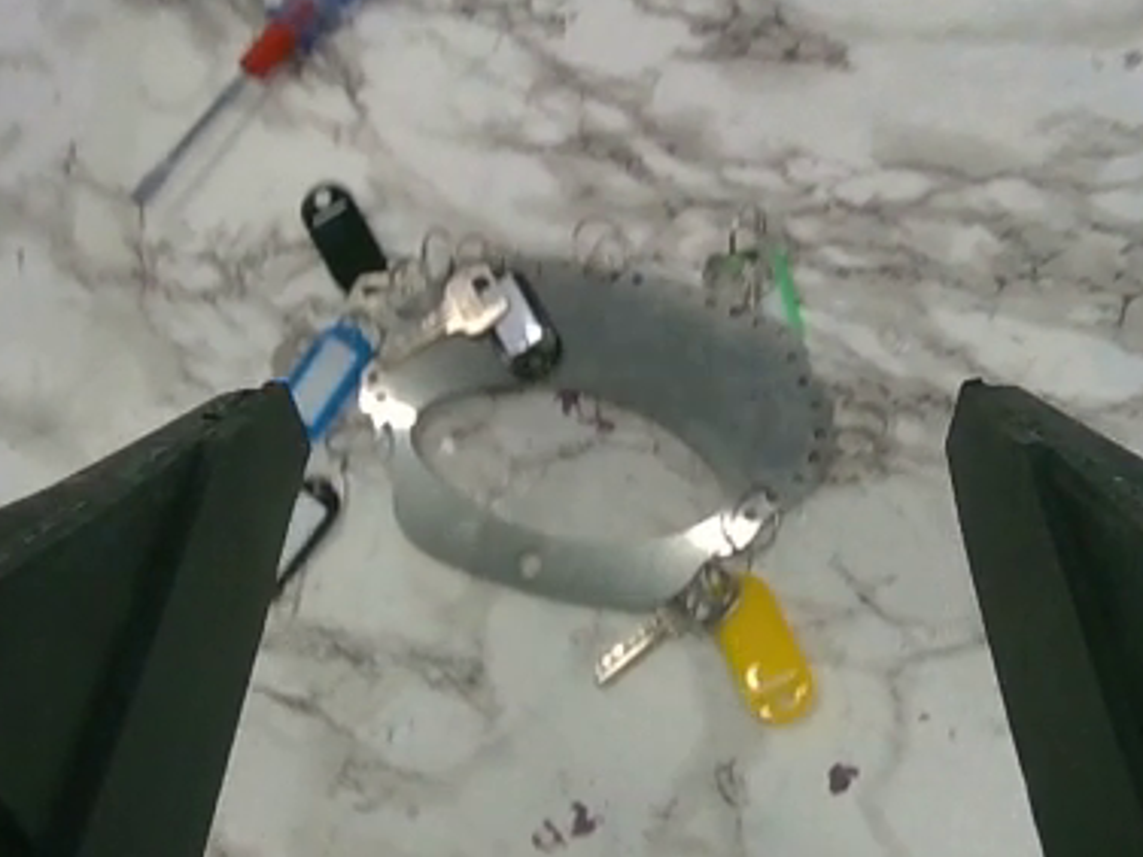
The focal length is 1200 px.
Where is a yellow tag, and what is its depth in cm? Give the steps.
Position in the image: (764, 657)
Edge pixels: (735, 601), (794, 718)
Size in pixels = sqrt((794 - 735)**2 + (718 - 601)**2) = 131 px
True size ~ 3.9 cm
Distance = focal length * true size / size in pixels = 1200 * 3.9 / 131 = 35.7 cm
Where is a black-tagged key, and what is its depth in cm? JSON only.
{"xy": [332, 217], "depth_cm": 46.6}
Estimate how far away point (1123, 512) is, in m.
0.097
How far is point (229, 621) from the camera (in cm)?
12.7
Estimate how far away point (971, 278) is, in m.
0.416
